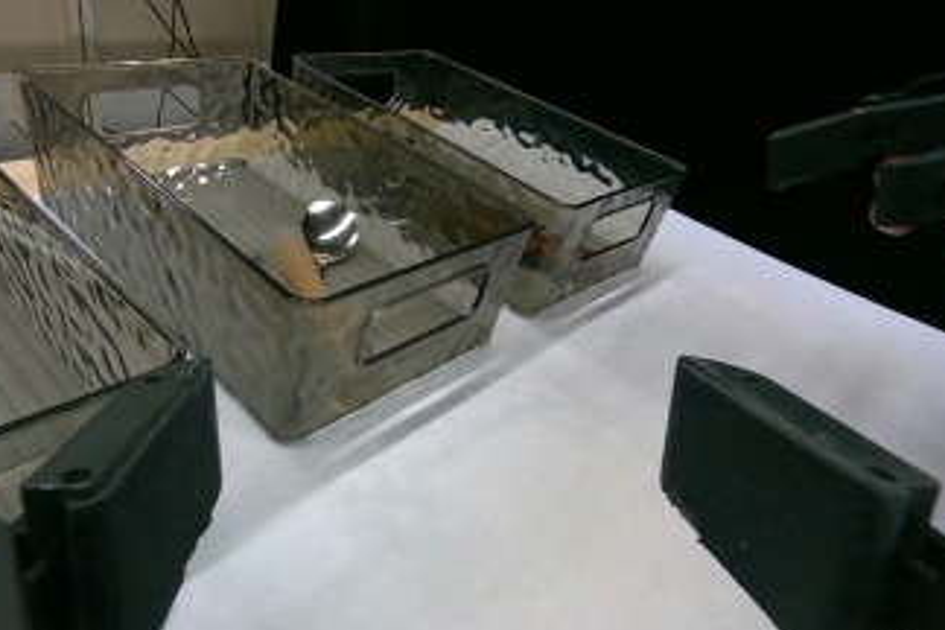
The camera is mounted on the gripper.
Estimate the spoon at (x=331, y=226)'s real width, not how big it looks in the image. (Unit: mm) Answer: 31 millimetres
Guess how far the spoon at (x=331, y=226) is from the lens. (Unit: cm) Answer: 37.5 centimetres
